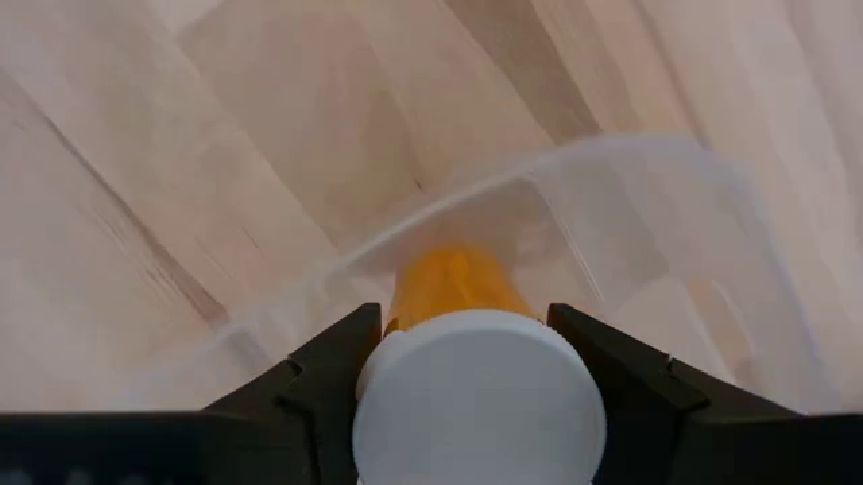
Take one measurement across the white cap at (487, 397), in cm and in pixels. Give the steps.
True span ~ 4.4 cm
Edges: (358, 397), (600, 397)
Span in the image = 600 - 358 = 242 px
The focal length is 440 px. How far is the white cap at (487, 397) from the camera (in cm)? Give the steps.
Depth = focal length * true span / span in the image = 440 * 4.4 / 242 = 8.0 cm
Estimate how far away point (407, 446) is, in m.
0.081
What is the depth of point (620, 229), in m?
0.151
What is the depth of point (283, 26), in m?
0.129
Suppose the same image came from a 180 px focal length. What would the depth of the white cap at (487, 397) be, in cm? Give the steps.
Depth = focal length * true span / span in the image = 180 * 4.4 / 242 = 3.3 cm
